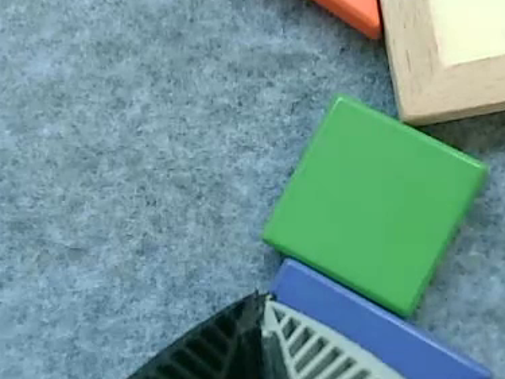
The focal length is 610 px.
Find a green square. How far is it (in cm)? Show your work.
Location: (379, 194)
Endpoints: (333, 279), (413, 129)
Size in the image = √((413 - 333)² + (279 - 129)²) = 170 px
Real size ≈ 3.5 cm
Depth = focal length × real size / size in the image = 610 × 3.5 / 170 = 12.6 cm
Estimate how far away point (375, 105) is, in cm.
13.6
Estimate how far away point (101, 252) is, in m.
0.142
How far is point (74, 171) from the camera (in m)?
0.144
